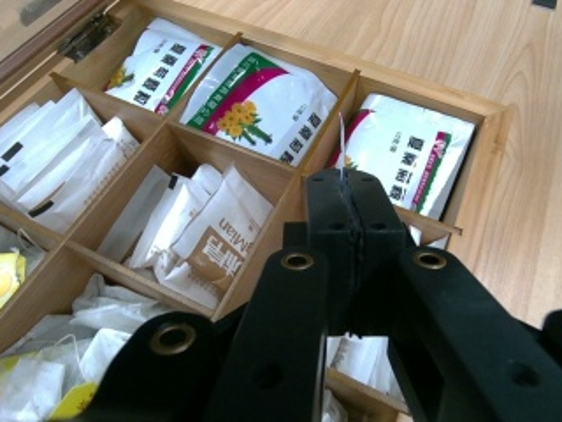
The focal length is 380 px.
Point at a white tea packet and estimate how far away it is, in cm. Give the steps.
Position in the image: (406, 141)
Edges: (348, 133), (455, 172)
Apparent size = sqrt((455 - 348)**2 + (172 - 133)**2) = 114 px
Physical size ~ 5.7 cm
Depth = focal length * physical size / apparent size = 380 * 5.7 / 114 = 19.0 cm
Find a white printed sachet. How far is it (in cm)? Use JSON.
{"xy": [262, 102], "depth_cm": 19.5}
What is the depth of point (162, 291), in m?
0.138
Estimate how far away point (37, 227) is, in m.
0.151
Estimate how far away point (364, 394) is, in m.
0.124
